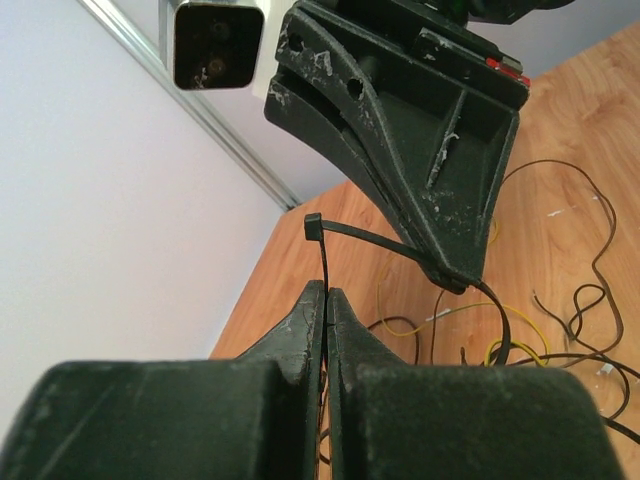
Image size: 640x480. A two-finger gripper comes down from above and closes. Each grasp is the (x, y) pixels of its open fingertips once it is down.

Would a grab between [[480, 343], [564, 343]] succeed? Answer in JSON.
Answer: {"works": true}

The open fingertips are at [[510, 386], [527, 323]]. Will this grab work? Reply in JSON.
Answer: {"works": false, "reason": "blocked"}

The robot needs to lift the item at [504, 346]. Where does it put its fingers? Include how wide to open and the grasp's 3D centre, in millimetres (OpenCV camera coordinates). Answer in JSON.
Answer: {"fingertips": [[493, 354], [542, 349]], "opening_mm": 28, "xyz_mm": [113, 64, 230]}

